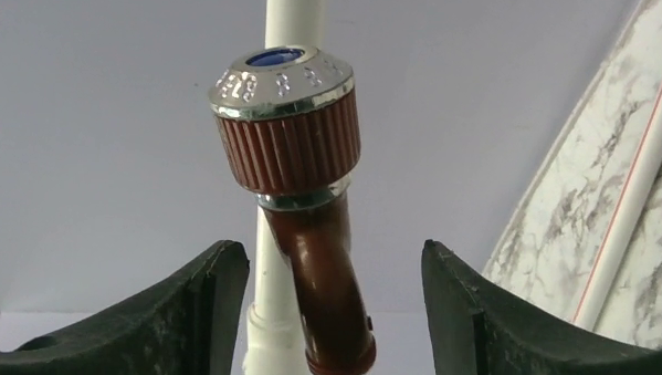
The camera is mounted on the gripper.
The distance between the camera and point <464, 177> comes out to 72.3 cm.
Looking at point <250, 211> and point <510, 85>, what sits nearer the lens is point <510, 85>.
From point <73, 174> to point <510, 85> it is 60.1 cm.
